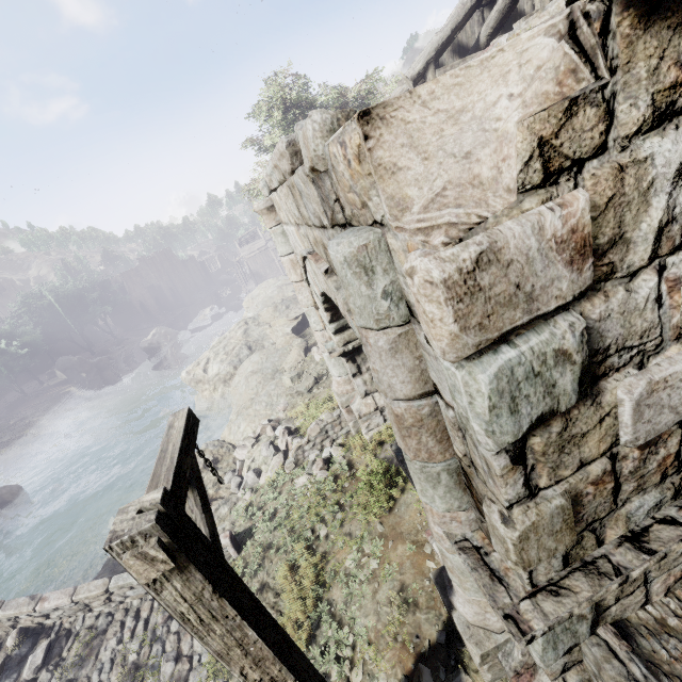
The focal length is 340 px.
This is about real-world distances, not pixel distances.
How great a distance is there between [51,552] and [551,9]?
69.5 ft

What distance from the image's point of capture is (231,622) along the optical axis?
2.18 meters

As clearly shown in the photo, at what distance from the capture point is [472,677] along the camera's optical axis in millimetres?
4070

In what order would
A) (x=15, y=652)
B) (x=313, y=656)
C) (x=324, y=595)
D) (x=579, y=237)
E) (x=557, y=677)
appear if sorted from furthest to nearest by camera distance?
1. (x=15, y=652)
2. (x=324, y=595)
3. (x=313, y=656)
4. (x=557, y=677)
5. (x=579, y=237)

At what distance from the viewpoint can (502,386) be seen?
173 centimetres

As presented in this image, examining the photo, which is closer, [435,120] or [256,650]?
[435,120]

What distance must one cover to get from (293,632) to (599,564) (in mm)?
5443

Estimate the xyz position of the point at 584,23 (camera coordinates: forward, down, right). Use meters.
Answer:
(1.36, -1.26, 0.97)

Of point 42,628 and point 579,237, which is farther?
point 42,628

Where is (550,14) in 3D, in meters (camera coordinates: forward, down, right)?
(2.73, -2.62, 1.68)

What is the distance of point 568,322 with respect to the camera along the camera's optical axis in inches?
70.0

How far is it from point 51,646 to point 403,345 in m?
10.5

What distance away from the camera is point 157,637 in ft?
23.7

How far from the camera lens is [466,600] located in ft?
12.3

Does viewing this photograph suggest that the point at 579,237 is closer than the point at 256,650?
Yes

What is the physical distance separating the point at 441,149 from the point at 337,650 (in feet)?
22.4

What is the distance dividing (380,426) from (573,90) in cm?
773

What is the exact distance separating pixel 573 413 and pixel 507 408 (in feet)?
2.07

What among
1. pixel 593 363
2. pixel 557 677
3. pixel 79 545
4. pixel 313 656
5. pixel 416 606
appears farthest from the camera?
pixel 79 545

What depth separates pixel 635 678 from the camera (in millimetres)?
2807

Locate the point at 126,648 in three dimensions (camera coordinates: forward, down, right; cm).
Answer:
(716, 646, -451)

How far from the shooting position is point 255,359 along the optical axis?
1866 cm

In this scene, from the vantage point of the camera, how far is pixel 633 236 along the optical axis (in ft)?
5.80
